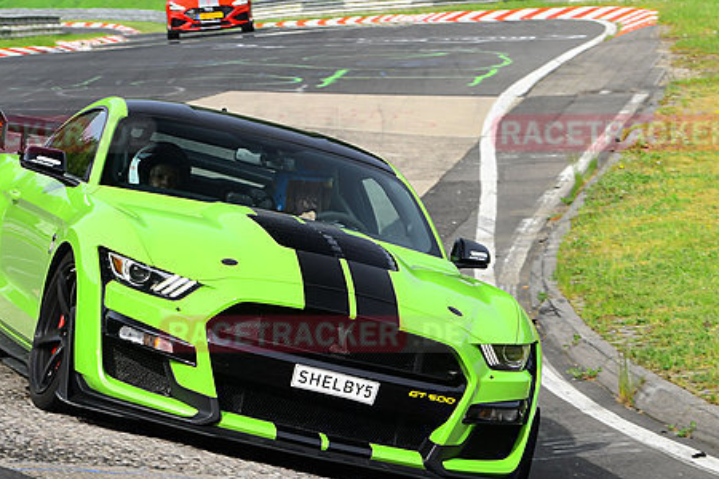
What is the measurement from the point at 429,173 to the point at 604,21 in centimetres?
1821

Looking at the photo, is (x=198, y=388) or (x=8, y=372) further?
(x=8, y=372)

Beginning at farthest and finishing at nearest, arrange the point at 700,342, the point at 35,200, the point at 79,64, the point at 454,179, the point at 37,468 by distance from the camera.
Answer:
1. the point at 79,64
2. the point at 454,179
3. the point at 700,342
4. the point at 35,200
5. the point at 37,468

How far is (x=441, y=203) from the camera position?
15.1 metres

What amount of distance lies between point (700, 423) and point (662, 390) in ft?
1.66

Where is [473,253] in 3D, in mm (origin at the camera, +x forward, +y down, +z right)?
(7739, 67, 568)

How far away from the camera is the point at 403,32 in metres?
34.5

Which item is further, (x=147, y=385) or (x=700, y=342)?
(x=700, y=342)

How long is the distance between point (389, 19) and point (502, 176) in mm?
29431

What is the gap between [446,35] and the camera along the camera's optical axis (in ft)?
107

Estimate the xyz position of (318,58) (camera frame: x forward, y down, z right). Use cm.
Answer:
(2817, -331, -74)

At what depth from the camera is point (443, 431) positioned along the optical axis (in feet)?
21.0

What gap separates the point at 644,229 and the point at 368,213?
6.01 meters

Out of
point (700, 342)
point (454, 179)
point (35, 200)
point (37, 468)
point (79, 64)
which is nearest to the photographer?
point (37, 468)

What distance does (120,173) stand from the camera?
24.7 feet

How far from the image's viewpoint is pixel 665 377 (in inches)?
360

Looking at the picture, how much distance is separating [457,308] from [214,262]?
1.11 meters

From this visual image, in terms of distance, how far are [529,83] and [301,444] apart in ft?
56.3

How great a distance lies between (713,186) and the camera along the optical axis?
49.0 feet

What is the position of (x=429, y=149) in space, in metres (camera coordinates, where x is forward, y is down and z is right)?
(17.95, -1.05, 0.80)

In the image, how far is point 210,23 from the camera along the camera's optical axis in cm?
3940

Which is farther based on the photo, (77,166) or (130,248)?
(77,166)

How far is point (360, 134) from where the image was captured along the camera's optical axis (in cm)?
1867
